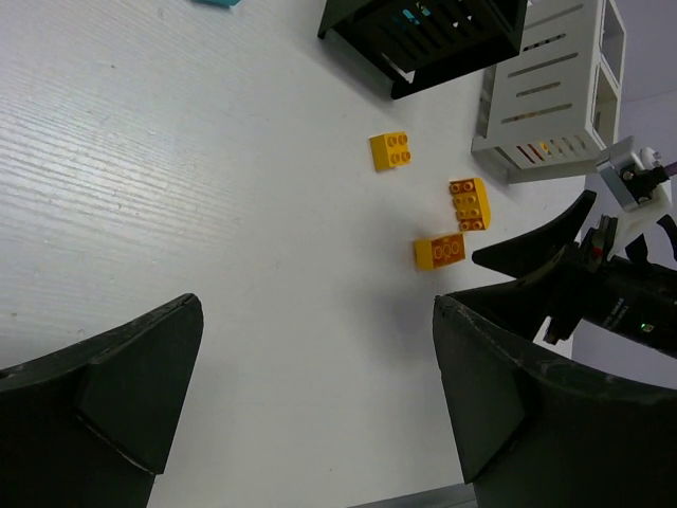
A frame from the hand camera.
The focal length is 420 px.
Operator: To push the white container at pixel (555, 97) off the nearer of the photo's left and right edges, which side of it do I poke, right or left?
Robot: left
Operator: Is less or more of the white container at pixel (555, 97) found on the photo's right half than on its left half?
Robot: more
